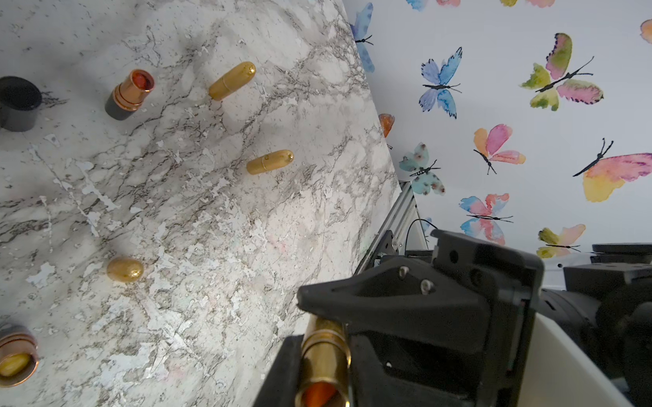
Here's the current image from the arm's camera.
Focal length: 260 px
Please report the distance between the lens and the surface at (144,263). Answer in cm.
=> roughly 24.0 centimeters
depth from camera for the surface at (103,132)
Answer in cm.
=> roughly 22.4 centimeters
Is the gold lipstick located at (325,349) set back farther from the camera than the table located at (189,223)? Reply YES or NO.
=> NO
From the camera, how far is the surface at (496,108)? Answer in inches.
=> roughly 23.2 inches
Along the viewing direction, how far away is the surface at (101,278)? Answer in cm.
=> roughly 21.5 centimeters
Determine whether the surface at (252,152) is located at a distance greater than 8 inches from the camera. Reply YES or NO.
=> YES
